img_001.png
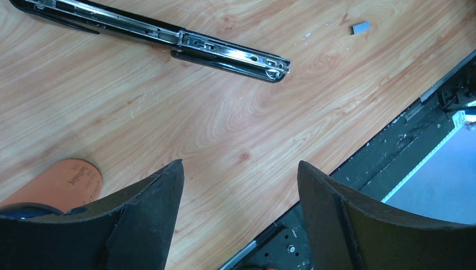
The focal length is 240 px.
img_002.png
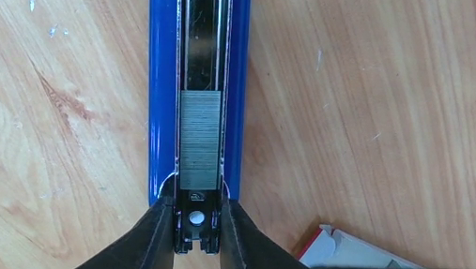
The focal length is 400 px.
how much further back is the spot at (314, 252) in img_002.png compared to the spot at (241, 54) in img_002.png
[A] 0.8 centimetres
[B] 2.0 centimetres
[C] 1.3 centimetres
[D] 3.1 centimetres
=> [D] 3.1 centimetres
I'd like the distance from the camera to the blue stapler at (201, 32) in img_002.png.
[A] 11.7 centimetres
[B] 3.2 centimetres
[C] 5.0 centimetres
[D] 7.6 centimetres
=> [A] 11.7 centimetres
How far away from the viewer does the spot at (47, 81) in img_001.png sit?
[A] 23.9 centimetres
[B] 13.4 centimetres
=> [A] 23.9 centimetres
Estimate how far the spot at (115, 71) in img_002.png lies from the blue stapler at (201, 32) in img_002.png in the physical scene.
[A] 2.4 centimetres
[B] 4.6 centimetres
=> [B] 4.6 centimetres
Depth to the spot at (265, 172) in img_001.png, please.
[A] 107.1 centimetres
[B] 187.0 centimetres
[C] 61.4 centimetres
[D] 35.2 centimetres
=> [D] 35.2 centimetres
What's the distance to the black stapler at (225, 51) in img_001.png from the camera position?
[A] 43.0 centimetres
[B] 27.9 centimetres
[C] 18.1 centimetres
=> [B] 27.9 centimetres
